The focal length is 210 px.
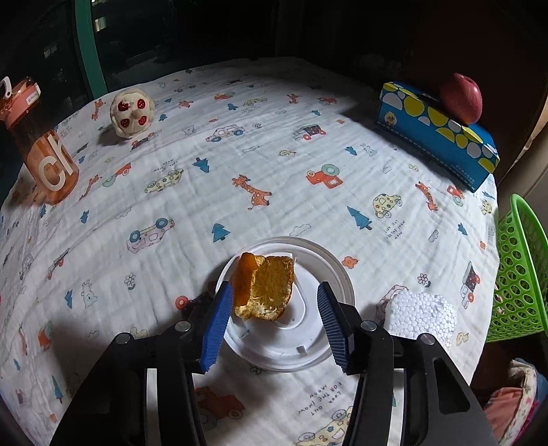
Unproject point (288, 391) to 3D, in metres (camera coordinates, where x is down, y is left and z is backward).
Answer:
(0.108, -0.010, -0.115)

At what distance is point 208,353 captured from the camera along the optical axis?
0.067 metres

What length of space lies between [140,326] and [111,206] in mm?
148

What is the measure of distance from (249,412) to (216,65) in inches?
27.35

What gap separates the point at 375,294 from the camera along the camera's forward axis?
0.155 meters

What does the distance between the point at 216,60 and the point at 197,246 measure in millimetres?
590

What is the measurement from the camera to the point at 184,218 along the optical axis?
0.618ft

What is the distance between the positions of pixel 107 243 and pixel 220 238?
0.126 meters

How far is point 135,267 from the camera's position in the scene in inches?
6.25

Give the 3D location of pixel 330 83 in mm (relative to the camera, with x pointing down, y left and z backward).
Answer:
(-370, -142, -414)

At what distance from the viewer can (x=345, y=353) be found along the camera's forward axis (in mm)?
66

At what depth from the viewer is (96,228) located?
17.7 centimetres

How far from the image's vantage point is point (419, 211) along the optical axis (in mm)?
203

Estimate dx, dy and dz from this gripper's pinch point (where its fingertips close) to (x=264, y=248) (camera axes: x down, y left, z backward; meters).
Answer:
(-0.023, 0.006, -0.028)

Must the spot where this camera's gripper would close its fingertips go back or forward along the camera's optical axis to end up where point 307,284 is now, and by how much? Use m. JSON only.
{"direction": "forward", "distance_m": 0.027}

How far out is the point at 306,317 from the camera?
144 millimetres

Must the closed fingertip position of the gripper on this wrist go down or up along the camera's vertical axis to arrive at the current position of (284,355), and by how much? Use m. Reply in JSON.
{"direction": "down", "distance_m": 0.050}

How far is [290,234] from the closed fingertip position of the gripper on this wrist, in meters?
0.064

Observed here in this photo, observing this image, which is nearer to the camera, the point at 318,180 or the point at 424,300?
the point at 424,300

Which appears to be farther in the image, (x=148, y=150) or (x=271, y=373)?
(x=148, y=150)

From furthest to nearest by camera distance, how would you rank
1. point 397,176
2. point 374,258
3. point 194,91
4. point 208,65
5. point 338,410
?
1. point 208,65
2. point 194,91
3. point 397,176
4. point 374,258
5. point 338,410

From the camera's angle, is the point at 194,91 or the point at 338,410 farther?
the point at 194,91

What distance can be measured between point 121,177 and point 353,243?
284 mm

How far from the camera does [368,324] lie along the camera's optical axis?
75 millimetres

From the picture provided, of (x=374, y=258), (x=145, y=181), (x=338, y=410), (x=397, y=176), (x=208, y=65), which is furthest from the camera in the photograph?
(x=208, y=65)

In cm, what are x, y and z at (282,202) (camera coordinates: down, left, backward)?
(-3.0, -0.9, -20.2)

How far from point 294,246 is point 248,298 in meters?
0.056
